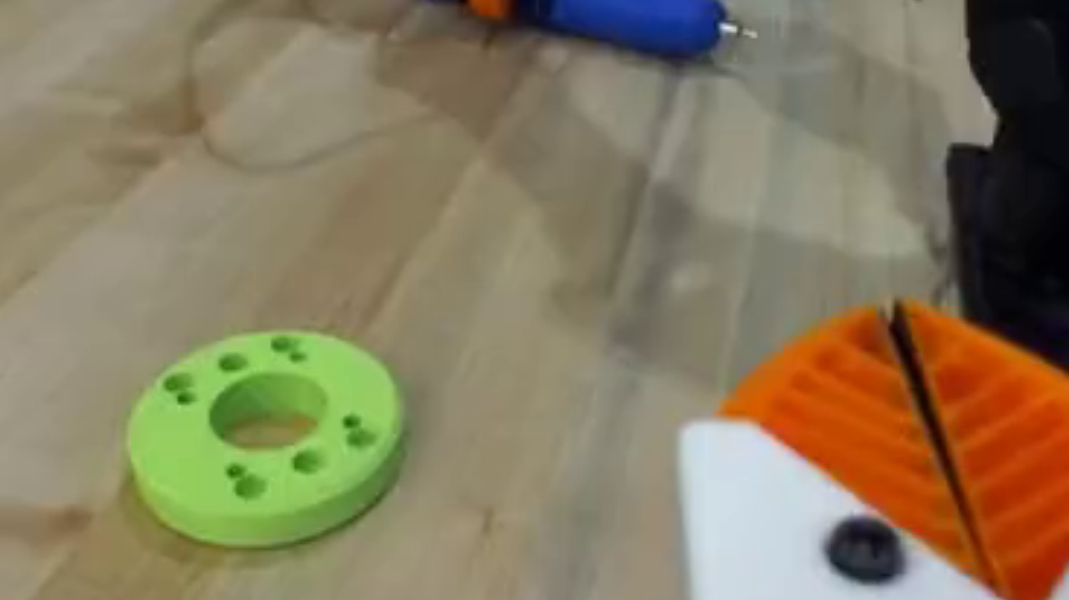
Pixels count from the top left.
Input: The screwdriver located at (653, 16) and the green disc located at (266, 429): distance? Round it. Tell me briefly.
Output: Approximately 14 inches.
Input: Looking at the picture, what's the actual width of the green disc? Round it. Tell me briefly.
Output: Around 3 inches, I'd say.
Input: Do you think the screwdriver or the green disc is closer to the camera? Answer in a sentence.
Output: The green disc is closer to the camera.
